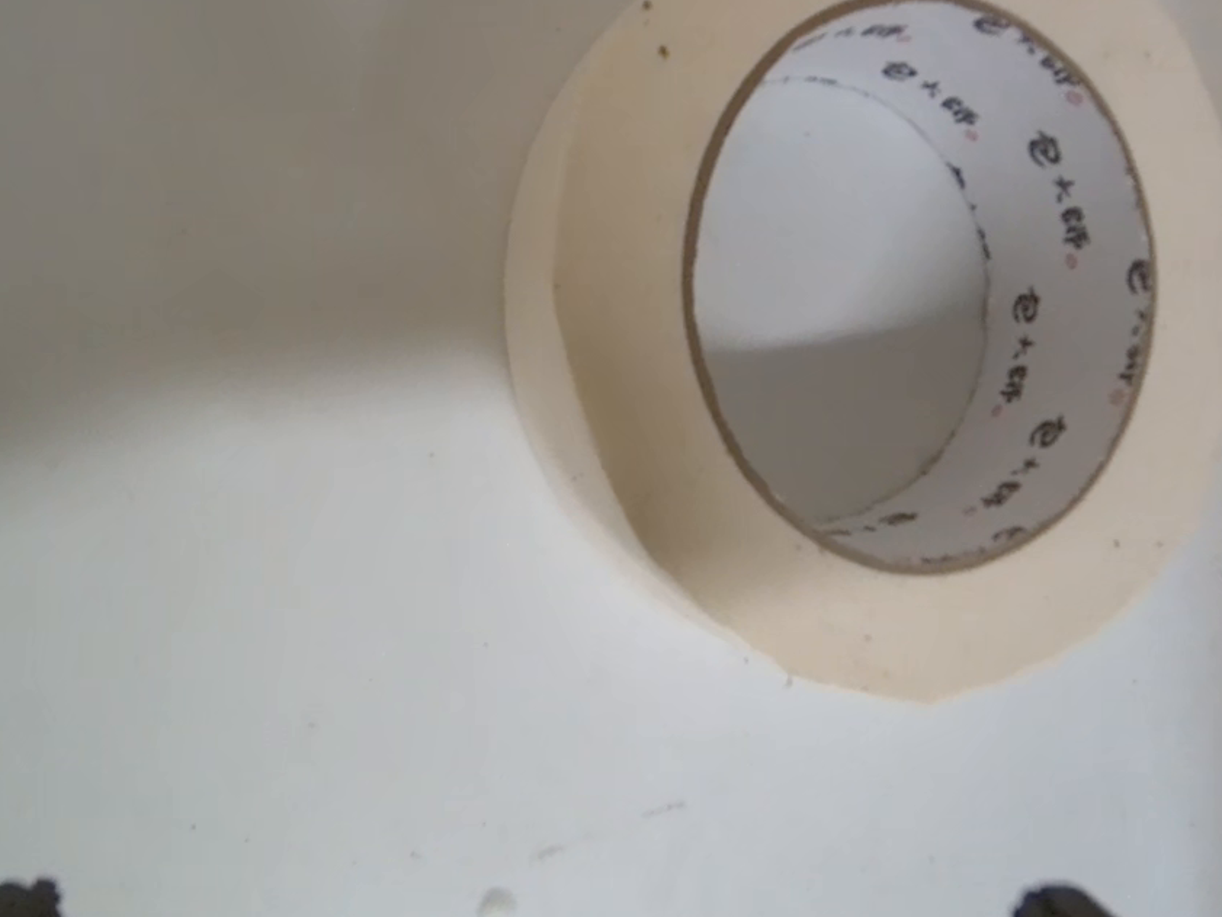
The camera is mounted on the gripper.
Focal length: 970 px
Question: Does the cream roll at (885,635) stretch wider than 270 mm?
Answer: nope

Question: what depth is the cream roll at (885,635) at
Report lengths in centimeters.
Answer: around 14.3 cm

